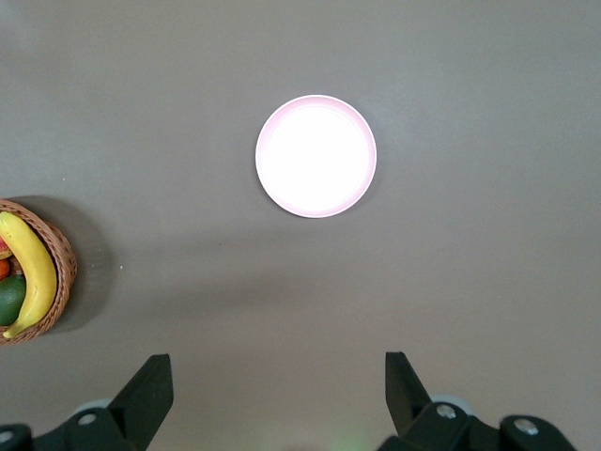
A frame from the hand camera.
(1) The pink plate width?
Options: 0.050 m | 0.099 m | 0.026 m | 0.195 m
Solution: 0.195 m
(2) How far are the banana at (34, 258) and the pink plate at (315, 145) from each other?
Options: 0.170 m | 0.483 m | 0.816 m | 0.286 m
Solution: 0.483 m
